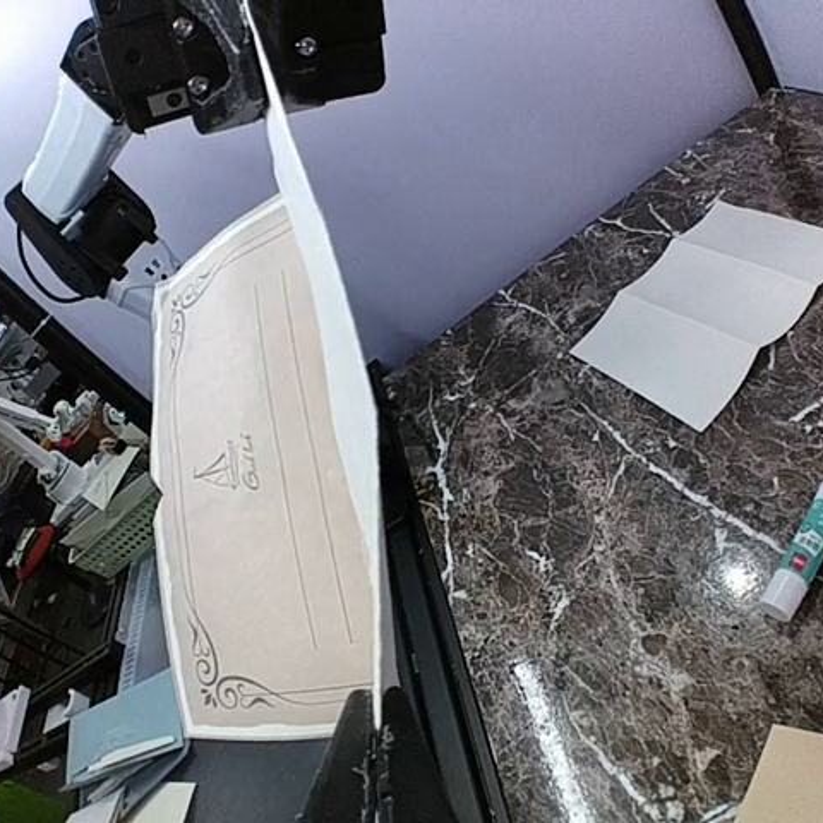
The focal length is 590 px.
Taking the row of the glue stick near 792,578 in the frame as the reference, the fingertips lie below it.
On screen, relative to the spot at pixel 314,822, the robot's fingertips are higher.
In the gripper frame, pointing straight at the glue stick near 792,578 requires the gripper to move down.
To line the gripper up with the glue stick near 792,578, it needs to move 24 cm to the right.
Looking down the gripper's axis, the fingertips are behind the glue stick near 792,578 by 14 cm.
